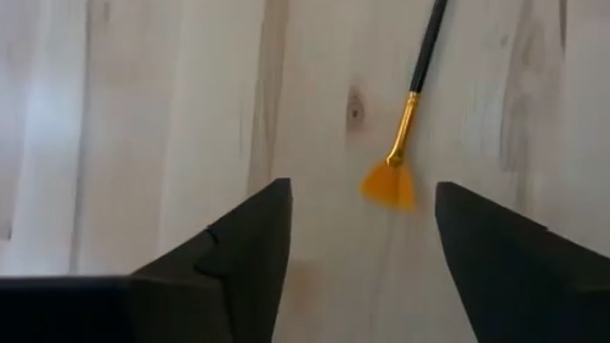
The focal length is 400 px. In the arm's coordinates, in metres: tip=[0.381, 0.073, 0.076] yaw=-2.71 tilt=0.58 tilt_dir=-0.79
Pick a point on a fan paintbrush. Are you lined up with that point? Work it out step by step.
Fan paintbrush: pixel (423, 65)
Where the gripper would land: (385, 199)
Offset right in the image ≈ 0.019 m
Offset up in the image ≈ 0.056 m
Image right, in the arm's axes = (cos(yaw), sin(yaw)) = (cos(-2.71), sin(-2.71)) = (-0.908, -0.418)
Image up, in the arm's axes = (-sin(yaw), cos(yaw)) = (0.418, -0.908)
Move = offset right × image right + offset up × image up = 0.019 × (-0.908, -0.418) + 0.056 × (0.418, -0.908) = (0.006, -0.059) m
Goal = tip + move = (0.381, 0.073) + (0.006, -0.059) = (0.387, 0.014) m
Distance to move = √(0.006² + (-0.059)²) = 0.059 m
Lined up (within 0.02 m)? 0.059 ≥ 0.02, so no
